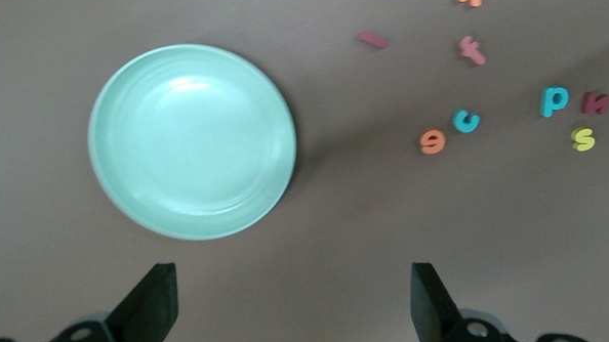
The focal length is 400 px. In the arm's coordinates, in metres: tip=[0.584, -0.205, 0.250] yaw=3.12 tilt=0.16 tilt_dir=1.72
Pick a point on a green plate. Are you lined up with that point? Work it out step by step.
Green plate: pixel (192, 136)
Spot straight below the gripper: (302, 121)
Error right in the image ≈ -0.112 m
Error up in the image ≈ -0.009 m
Image right, in the arm's axes = (cos(yaw), sin(yaw)) = (cos(3.12), sin(3.12)) = (-1.000, 0.022)
Image up, in the arm's axes = (-sin(yaw), cos(yaw)) = (-0.022, -1.000)
Move = error right * image right + error up * image up = -0.112 * (-1.000, 0.022) + (-0.009) * (-0.022, -1.000) = (0.112, 0.007) m
New position = tip + move = (0.584, -0.205) + (0.112, 0.007) = (0.696, -0.198) m
Distance to move = sqrt(0.112^2 + 0.007^2) = 0.112 m
Lined up (within 0.02 m)? 0.112 >= 0.02, so no
